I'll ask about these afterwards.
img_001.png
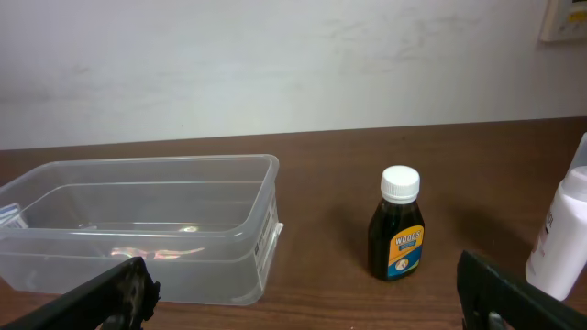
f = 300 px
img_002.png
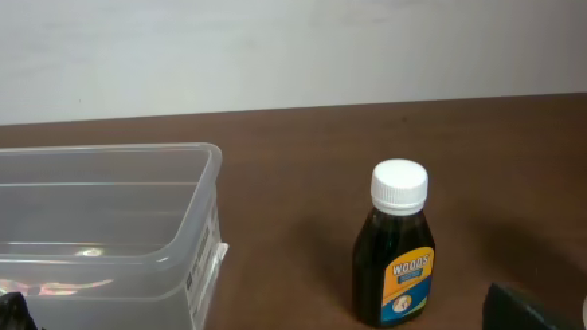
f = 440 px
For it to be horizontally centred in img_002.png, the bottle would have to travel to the left.
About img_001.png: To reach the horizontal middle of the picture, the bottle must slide left.
